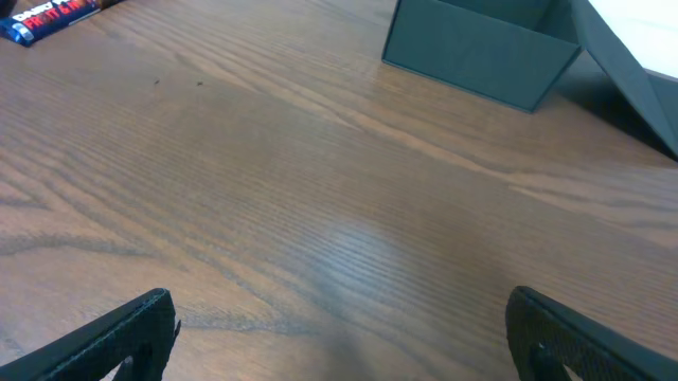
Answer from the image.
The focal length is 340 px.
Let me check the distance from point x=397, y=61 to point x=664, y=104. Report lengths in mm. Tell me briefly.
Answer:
Estimated: 354 mm.
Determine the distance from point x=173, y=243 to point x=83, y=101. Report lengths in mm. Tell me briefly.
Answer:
Best guess: 168 mm.
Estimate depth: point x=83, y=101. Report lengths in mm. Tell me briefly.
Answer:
Maybe 288 mm.
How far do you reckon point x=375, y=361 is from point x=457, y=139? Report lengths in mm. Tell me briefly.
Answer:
approx 220 mm
